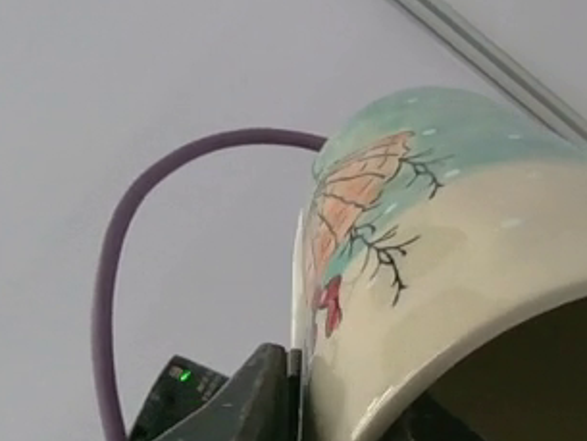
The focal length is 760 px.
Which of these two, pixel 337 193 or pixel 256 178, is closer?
pixel 337 193

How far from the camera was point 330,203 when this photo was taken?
0.159 metres

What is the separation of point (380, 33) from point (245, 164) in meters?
0.230

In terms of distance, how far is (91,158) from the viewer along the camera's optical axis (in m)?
0.830

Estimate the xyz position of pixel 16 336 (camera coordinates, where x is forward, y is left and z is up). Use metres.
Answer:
(0.792, 0.285, -0.120)

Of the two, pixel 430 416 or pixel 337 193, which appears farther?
pixel 337 193

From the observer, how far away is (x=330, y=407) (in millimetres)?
107

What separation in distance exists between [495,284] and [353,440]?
0.028 metres

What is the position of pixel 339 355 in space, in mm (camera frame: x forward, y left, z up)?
(113, -7, -20)

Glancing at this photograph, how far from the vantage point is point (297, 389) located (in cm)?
12.6

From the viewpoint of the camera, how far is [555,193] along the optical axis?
11.4cm

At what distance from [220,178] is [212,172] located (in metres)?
0.011

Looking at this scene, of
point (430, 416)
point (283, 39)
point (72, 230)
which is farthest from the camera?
point (283, 39)

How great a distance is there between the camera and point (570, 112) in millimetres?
909

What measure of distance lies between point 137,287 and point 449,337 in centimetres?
75.3

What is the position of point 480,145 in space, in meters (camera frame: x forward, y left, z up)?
(0.146, -0.037, 0.015)

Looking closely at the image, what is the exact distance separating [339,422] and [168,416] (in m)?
0.209

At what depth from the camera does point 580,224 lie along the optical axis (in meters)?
0.102

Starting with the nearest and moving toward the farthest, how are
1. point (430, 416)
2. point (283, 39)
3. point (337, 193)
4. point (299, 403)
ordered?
1. point (430, 416)
2. point (299, 403)
3. point (337, 193)
4. point (283, 39)

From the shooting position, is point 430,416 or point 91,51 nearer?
point 430,416

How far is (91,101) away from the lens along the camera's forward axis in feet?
2.748

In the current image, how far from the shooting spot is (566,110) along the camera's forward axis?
910 millimetres

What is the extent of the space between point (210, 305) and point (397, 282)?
2.401 feet
